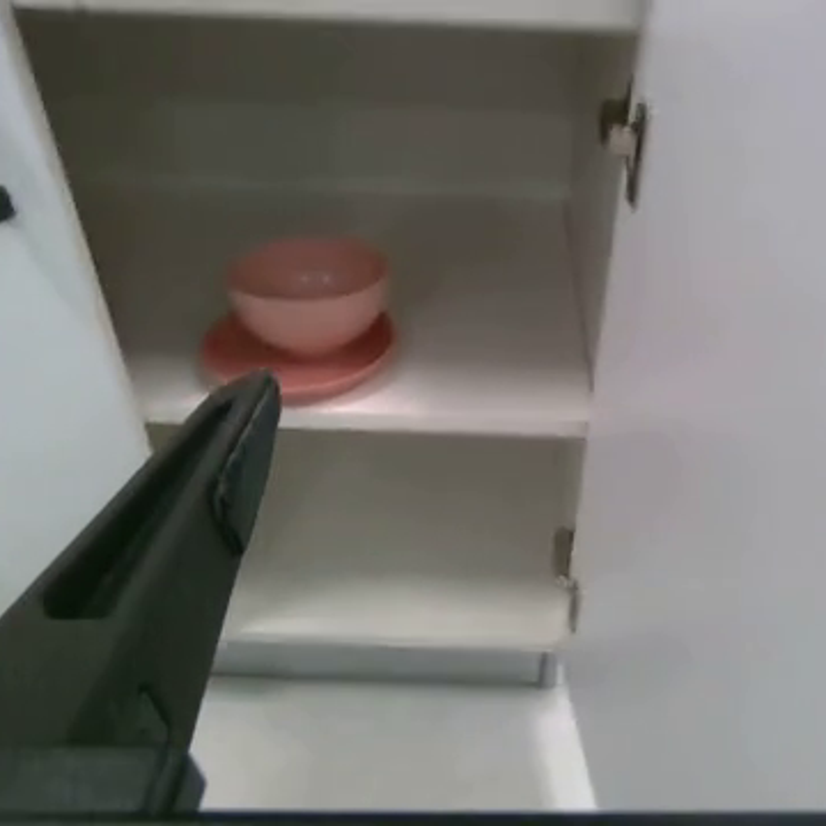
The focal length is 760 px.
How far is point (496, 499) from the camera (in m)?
0.907
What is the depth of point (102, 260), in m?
0.794
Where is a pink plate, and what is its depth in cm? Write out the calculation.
Position in the image: (320, 377)
Edge pixels: (203, 360), (388, 360)
Size in pixels = 388 - 203 = 185 px
Actual size ≈ 15.9 cm
Distance from the camera = focal length · actual size / size in pixels = 760 · 15.9 / 185 = 65.3 cm
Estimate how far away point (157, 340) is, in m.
0.685
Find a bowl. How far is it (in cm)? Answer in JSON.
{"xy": [299, 278], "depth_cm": 70.4}
